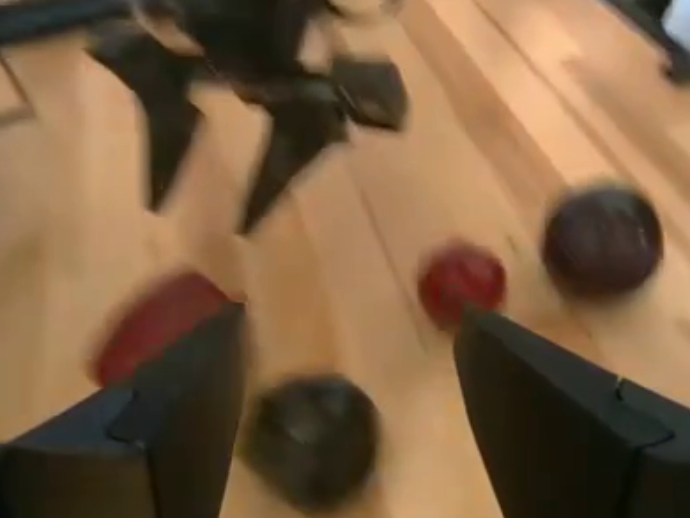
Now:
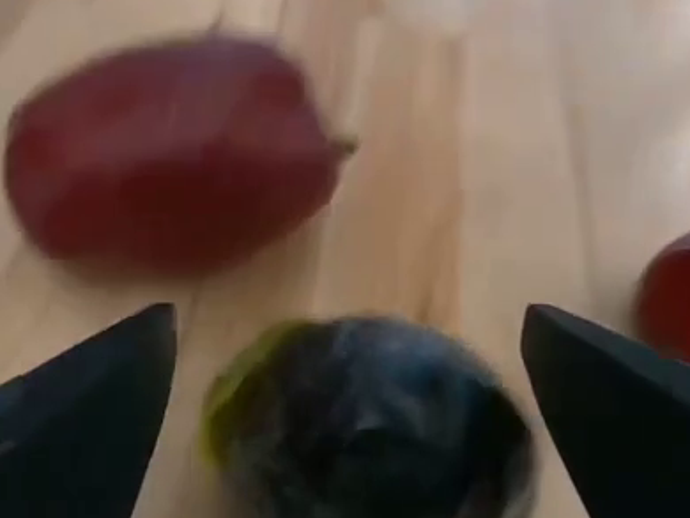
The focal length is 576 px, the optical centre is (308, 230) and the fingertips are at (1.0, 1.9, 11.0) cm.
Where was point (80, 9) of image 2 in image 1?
[73, 284]
